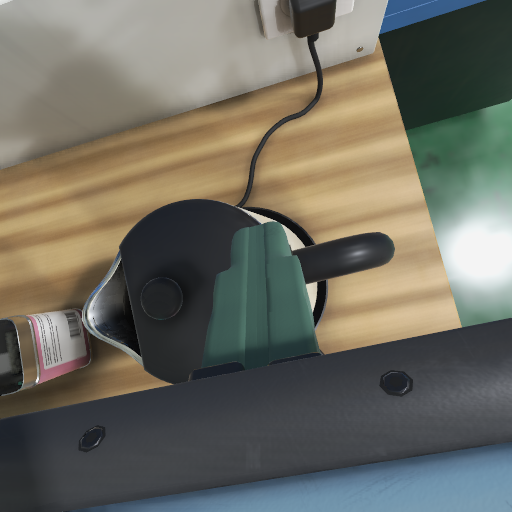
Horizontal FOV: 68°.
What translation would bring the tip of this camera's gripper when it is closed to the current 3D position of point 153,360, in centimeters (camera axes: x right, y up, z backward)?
(-6.6, -6.9, -8.0)

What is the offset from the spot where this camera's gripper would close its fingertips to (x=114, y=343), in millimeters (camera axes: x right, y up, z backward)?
(-95, -61, -93)

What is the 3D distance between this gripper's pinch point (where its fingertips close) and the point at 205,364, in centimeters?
7.2

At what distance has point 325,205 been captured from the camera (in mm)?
441

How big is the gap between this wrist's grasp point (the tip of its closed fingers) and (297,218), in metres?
0.299

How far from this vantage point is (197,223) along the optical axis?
0.232m

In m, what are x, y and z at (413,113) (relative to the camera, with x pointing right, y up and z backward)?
(0.416, 0.376, -0.995)

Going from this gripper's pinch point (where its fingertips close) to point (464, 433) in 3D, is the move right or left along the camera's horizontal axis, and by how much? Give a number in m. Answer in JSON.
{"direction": "right", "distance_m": 0.024}

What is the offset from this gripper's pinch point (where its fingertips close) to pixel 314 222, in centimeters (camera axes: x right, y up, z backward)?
(6.6, 3.5, -29.0)

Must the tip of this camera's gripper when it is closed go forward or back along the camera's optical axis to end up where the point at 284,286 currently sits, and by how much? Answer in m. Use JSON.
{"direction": "back", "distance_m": 0.046}

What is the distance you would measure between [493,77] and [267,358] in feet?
3.523

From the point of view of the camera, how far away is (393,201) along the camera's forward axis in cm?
43.0

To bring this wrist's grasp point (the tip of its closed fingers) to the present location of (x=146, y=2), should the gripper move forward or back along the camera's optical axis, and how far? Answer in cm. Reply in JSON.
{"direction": "forward", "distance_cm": 14.2}

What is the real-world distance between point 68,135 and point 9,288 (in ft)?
0.707

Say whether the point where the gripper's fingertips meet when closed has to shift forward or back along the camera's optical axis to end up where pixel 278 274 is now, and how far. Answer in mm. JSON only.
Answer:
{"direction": "back", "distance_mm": 40}

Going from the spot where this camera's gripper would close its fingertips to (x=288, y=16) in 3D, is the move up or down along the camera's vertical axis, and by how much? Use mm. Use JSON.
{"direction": "up", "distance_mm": 208}

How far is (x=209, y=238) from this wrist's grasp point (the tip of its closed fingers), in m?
0.083

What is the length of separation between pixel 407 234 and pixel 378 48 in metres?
0.222

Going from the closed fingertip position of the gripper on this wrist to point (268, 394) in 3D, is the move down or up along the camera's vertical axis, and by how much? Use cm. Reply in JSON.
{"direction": "down", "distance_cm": 2.7}

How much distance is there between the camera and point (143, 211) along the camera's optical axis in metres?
0.475
